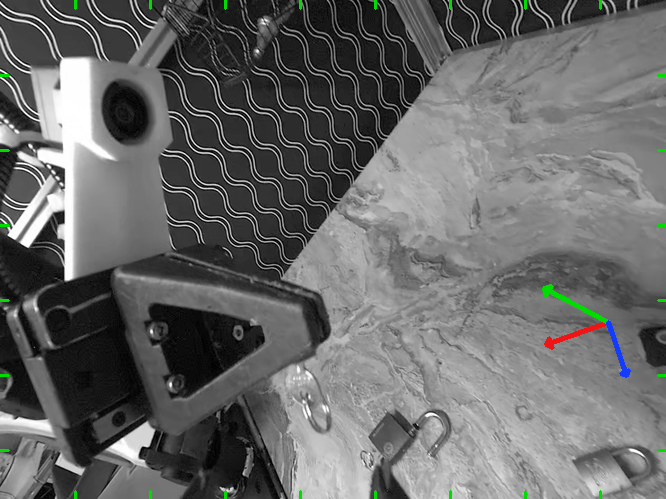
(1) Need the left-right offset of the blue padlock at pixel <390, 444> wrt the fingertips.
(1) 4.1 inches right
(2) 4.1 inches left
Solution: (1) 4.1 inches right
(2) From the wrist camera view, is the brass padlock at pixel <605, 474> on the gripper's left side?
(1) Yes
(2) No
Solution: (2) No
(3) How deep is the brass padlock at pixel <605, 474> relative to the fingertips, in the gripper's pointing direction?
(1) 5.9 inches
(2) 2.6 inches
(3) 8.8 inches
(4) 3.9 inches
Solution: (4) 3.9 inches
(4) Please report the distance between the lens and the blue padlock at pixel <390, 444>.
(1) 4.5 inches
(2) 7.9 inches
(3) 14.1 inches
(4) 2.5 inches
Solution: (3) 14.1 inches
